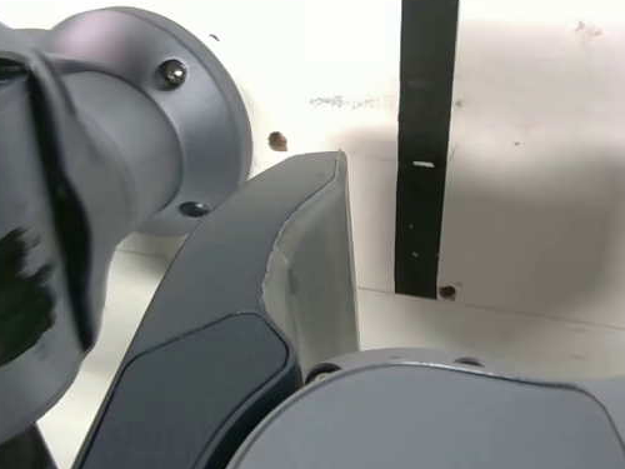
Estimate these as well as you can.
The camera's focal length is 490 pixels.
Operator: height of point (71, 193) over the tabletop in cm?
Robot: 8.2
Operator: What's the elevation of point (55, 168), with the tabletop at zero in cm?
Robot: 8.4
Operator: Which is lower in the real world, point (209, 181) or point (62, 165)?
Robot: point (209, 181)
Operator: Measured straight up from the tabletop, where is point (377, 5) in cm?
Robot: 0.0
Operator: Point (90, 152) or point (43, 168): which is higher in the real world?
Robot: point (43, 168)
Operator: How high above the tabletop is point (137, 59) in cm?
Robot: 1.8
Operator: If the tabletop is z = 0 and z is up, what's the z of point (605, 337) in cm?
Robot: 0.0
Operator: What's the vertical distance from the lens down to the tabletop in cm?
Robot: 18.4
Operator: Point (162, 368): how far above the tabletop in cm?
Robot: 14.4
